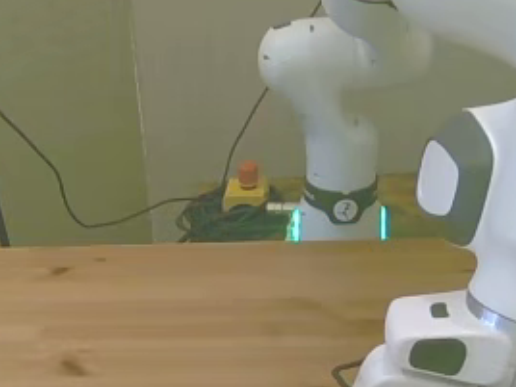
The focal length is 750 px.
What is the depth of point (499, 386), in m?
0.435
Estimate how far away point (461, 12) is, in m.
0.595
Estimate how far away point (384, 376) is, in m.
0.461
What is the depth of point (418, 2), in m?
0.605
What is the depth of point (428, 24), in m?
0.618
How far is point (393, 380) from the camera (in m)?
0.460
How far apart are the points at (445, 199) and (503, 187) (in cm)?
5.0
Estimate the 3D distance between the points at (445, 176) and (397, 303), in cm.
8.6
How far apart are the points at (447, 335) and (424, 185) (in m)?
0.118
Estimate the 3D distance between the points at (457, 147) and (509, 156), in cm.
4.5
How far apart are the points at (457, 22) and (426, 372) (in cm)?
31.2
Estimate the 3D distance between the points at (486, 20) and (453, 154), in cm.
19.8
